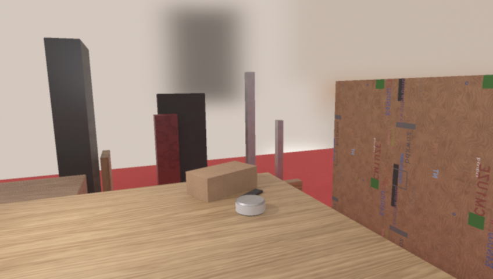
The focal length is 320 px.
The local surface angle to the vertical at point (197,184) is 0°.
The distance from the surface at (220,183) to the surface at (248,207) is 6.8 in.
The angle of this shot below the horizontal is 9°.
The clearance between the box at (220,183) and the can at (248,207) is 3.9 in.
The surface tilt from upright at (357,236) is 90°.
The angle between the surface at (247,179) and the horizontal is 90°.
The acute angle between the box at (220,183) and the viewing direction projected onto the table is 46°.
